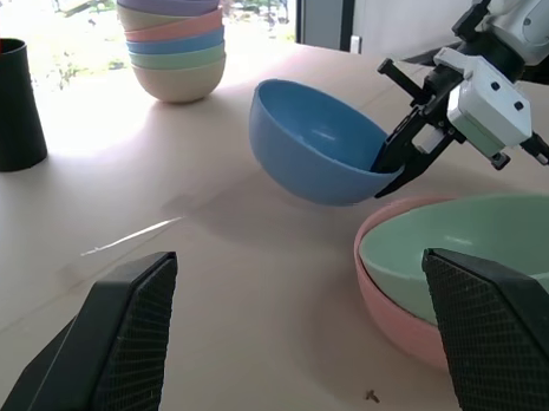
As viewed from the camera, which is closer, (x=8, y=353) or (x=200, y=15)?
(x=8, y=353)

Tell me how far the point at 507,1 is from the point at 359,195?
164 millimetres

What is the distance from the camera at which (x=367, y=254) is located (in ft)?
0.909

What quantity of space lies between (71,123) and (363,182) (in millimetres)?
414

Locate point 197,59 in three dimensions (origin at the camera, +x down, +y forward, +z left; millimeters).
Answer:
(-178, 575, 94)

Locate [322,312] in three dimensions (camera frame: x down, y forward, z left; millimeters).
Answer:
(68, 295, -31)

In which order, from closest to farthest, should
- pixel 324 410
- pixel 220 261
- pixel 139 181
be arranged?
pixel 324 410, pixel 220 261, pixel 139 181

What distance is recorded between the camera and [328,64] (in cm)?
74.5

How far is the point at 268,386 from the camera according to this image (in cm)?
25.0

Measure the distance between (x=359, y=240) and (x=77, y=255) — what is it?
0.716ft

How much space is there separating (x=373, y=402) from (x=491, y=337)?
18.5 centimetres

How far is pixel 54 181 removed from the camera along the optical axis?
0.457 metres

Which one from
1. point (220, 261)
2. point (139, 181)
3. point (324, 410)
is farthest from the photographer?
point (139, 181)

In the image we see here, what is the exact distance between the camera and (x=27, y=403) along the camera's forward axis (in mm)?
58

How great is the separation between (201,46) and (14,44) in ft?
0.677

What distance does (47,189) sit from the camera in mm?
444

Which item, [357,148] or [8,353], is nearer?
[8,353]

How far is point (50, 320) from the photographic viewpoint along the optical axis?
299mm

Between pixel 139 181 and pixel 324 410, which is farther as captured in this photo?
pixel 139 181

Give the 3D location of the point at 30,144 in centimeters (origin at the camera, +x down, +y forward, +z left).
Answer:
(-6.2, 46.9, 25.0)

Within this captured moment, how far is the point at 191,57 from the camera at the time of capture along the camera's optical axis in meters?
0.568

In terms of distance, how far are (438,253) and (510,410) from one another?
3.8cm

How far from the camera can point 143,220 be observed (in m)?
0.394
